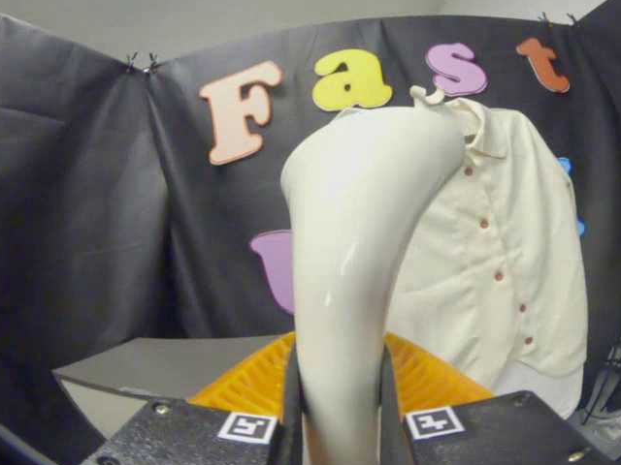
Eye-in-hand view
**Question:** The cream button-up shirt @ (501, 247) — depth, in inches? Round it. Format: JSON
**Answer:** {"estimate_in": 17}

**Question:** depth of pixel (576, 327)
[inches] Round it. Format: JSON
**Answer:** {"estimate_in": 15}

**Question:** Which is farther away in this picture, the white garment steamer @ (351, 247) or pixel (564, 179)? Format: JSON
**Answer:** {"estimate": "pixel (564, 179)"}

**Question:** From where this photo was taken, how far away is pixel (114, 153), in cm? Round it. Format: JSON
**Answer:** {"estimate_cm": 73}

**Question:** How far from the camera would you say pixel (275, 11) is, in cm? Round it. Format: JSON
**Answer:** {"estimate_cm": 150}

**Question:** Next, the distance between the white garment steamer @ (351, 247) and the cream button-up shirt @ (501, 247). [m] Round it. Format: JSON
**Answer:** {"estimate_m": 0.41}

